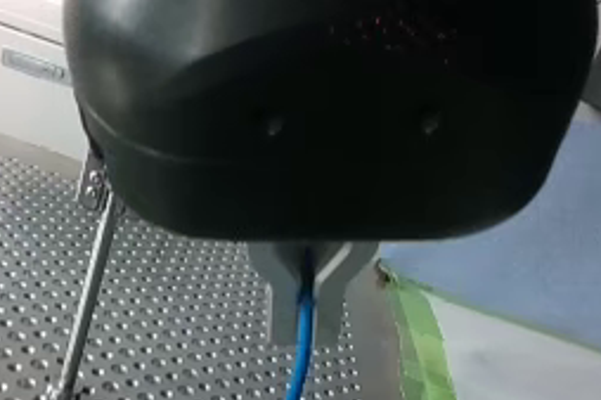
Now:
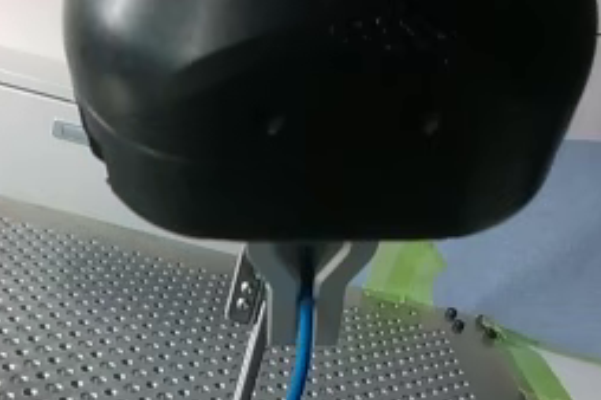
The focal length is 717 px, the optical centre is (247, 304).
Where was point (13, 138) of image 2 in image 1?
out of view
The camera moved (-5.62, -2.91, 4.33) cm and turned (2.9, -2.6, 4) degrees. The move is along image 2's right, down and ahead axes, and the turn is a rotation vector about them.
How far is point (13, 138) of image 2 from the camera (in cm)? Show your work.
Same point in image 1: out of view, so can't triangulate
Depth ≈ 113.1 cm
